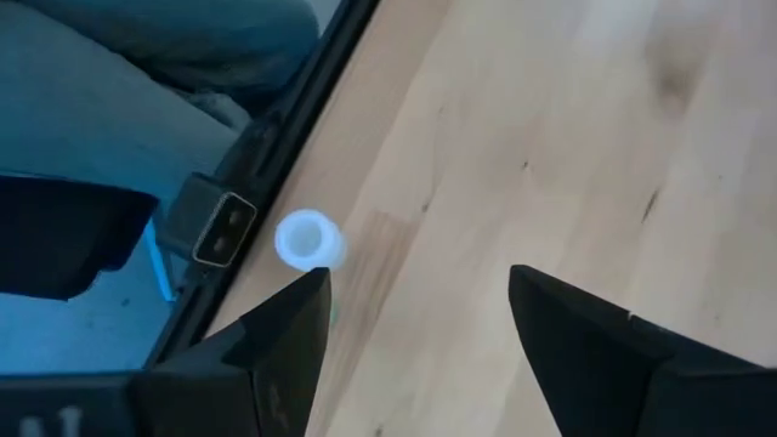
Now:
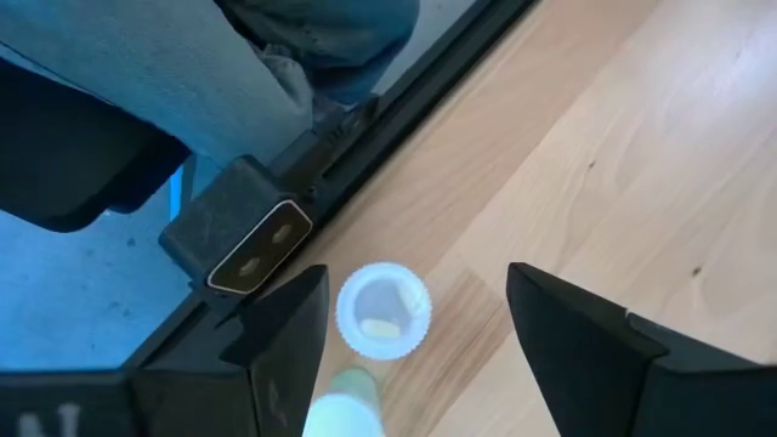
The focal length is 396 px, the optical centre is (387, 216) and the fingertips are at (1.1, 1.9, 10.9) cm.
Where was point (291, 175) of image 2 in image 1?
[231, 178]
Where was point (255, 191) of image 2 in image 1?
[208, 193]
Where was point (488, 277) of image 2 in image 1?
[388, 210]
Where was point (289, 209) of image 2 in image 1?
[233, 199]
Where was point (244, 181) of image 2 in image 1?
[199, 190]
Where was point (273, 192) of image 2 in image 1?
[220, 191]
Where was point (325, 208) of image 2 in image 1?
[264, 197]
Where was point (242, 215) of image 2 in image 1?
[204, 210]
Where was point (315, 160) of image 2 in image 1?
[243, 165]
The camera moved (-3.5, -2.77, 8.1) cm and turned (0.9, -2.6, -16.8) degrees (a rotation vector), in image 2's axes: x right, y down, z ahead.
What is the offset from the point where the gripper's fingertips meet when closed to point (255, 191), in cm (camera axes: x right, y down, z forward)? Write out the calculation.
Same point in image 1: (208, 193)
Lens distortion: small
With the camera's turn undone = (208, 193) rotated by (-0.9, 2.6, 16.8) degrees = (242, 152)
Disparity in y = 152 − 191 = -39 px
Pixels from centre = 152 − 216 = -64 px
Depth = (focal length × move down − pixels from centre × move ahead) ÷ disparity = (396 × (-2.77) − (-64) × 8.1) ÷ (-39) = (-1096.92 − (-518.4)) ÷ (-39) = -578.52 ÷ (-39) = 14.8 cm
Right of the camera = (x − centre x) × depth ÷ focal length = (255 − 387) × 14.8 ÷ 396 = -4.9 cm
Down from the camera = (y − centre y) × depth ÷ focal length = (191 − 216) × 14.8 ÷ 396 = -0.9 cm
From the fingertips = (right, down, depth) − fingertips = (-4.9, -0.9, 14.8) − (1.1, 1.9, 10.9) = (-6.0, -2.8, 3.9) cm
If I closed now, would that point be between the fingertips? no
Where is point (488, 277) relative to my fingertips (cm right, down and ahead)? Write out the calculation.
Same point in image 1: (388, 210)
Lens distortion: small
With the camera's turn undone = (388, 210) rotated by (-0.9, 2.6, 16.8) degrees = (407, 219)
Disparity in x = 407 − 488 = -81 px
Pixels from centre = 407 − 387 = 20 px
Depth = (focal length × move right − pixels from centre × move ahead) ÷ disparity = (396 × (-3.5) − 20 × 8.1) ÷ (-81) = (-1386 − 162) ÷ (-81) = -1548 ÷ (-81) = 19.1 cm
Right of the camera = (x − centre x) × depth ÷ focal length = (488 − 387) × 19.1 ÷ 396 = 4.9 cm
Down from the camera = (y − centre y) × depth ÷ focal length = (277 − 216) × 19.1 ÷ 396 = 2.9 cm
From the fingertips = (right, down, depth) − fingertips = (4.9, 2.9, 19.1) − (1.1, 1.9, 10.9) = (3.8, 1.0, 8.2) cm
If I closed now, would that point be between the fingertips? no
